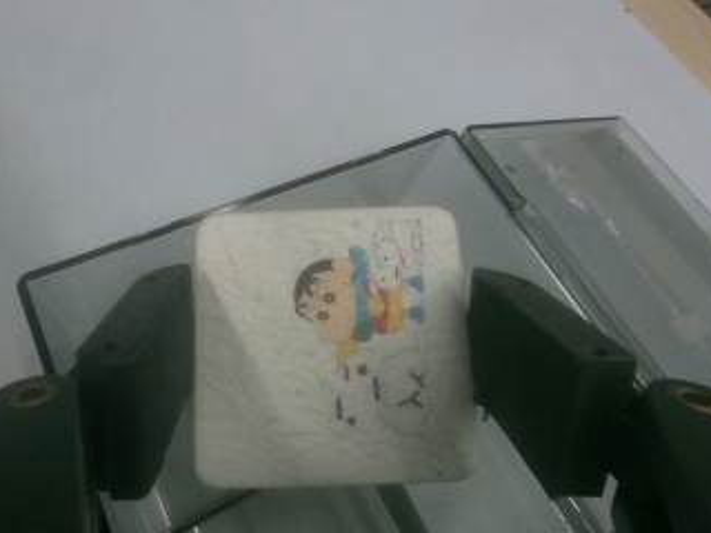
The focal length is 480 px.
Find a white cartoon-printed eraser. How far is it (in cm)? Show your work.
Location: (334, 383)
Opposite edges: (328, 212), (337, 483)
Apparent size = √((337 - 328)² + (483 - 212)²) = 271 px
Actual size ≈ 4.9 cm
Distance from the camera = focal length · actual size / apparent size = 480 · 4.9 / 271 = 8.7 cm
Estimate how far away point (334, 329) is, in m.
0.09
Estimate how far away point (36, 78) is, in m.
0.18
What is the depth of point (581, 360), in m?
0.06
